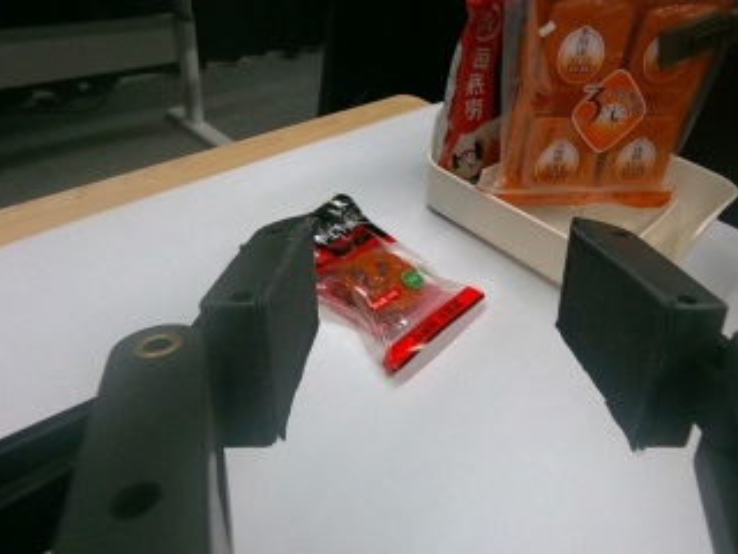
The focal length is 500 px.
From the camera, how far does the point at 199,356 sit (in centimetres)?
7.3

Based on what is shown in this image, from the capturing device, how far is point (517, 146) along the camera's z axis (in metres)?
0.392

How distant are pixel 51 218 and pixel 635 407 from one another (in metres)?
0.452

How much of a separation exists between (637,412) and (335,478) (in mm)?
211

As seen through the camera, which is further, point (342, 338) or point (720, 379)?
point (342, 338)

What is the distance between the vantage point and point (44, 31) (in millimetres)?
1503

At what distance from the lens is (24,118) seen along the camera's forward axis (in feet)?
6.072

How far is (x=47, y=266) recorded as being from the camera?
1.186 feet

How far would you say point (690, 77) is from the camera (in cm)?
36.2

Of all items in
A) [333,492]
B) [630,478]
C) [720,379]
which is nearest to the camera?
[720,379]

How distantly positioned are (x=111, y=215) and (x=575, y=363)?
375 millimetres

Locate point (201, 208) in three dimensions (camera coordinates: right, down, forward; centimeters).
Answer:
(-14.0, -5.8, 43.5)

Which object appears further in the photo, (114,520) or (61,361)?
(61,361)

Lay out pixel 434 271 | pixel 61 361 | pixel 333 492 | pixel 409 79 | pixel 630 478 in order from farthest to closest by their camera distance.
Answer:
1. pixel 409 79
2. pixel 434 271
3. pixel 61 361
4. pixel 630 478
5. pixel 333 492

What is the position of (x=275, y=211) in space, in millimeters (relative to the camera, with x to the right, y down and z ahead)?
(-80, -58, 444)

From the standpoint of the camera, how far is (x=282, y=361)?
3.34 inches

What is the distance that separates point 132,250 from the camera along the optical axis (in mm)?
384

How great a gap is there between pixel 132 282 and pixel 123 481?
1.103 feet

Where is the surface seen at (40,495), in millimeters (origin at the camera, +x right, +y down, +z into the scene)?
(-41, 27, 65)

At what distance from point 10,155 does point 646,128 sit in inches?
73.74

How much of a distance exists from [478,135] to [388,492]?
29.7 cm

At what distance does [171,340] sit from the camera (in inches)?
3.02

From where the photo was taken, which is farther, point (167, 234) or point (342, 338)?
point (167, 234)
